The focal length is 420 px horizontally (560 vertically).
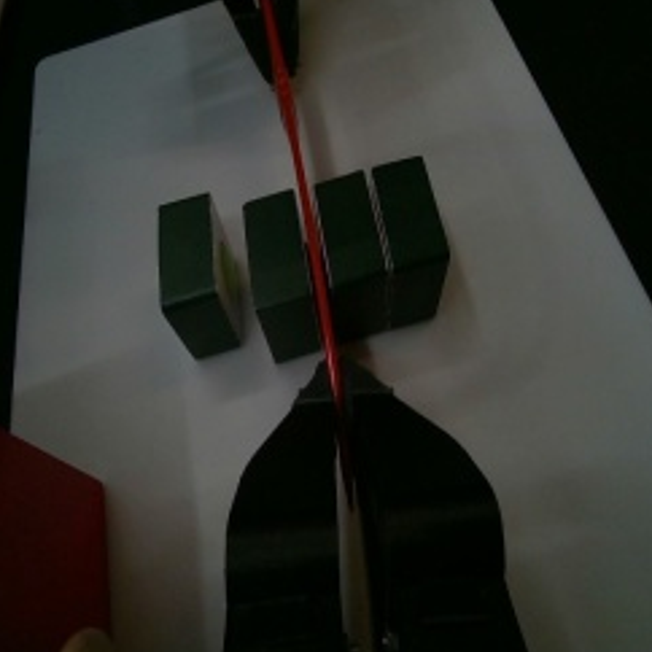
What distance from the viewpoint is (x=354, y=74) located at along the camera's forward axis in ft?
0.759

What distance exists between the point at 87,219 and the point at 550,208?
0.228 m

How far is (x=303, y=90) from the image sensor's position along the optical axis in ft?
0.757

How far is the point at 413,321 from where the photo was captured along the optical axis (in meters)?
0.170

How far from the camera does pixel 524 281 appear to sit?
176 millimetres

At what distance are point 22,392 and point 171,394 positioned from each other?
70mm

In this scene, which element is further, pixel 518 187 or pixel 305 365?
pixel 518 187

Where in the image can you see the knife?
(303, 165)

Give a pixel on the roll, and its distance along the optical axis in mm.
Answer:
(354,257), 144 mm

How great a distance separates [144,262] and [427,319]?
0.135 m

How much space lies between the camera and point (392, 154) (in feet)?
0.683

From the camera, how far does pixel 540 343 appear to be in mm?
166

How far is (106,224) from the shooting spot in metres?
0.212

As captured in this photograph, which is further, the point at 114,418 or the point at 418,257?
the point at 114,418

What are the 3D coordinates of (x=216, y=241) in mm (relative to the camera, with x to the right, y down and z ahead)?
(-43, -25, 164)

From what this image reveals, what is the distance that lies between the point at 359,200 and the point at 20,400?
0.161m

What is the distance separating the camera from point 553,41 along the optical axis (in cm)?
22.8

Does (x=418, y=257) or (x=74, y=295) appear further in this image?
(x=74, y=295)

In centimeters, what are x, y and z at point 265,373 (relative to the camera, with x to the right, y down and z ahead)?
(-2.5, 1.5, 17.4)
